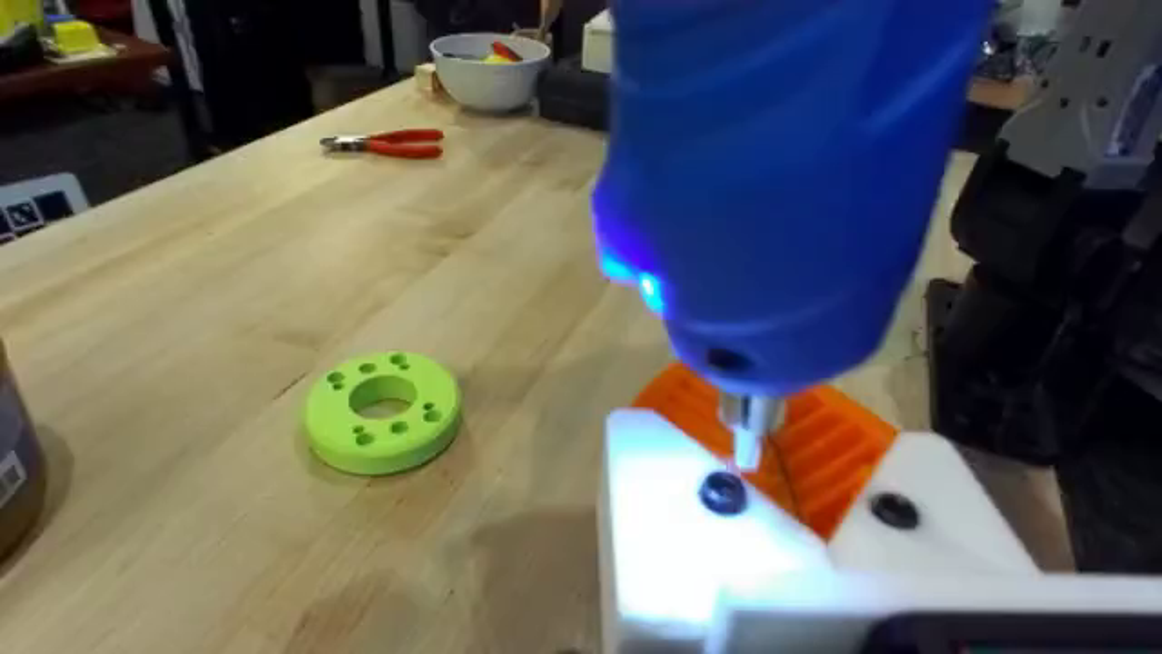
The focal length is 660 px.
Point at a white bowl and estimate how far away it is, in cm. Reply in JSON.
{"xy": [487, 71], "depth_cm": 79.2}
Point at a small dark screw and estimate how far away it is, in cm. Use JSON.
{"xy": [725, 491], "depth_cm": 11.1}
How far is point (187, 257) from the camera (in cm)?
53.1
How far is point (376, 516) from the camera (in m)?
0.340
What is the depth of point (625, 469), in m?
0.122
